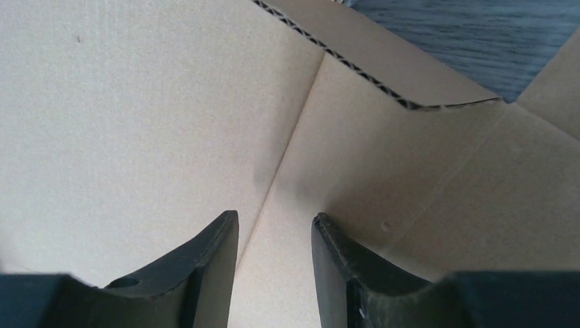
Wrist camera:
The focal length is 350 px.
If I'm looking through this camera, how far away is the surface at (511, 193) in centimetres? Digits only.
10

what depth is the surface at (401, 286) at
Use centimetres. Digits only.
7

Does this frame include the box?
yes

